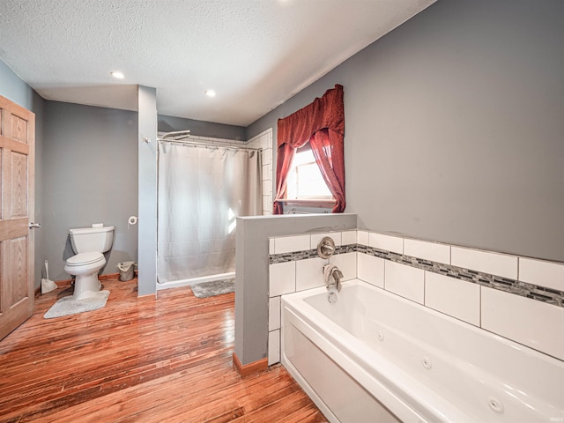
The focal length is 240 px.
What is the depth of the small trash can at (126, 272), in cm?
321.7
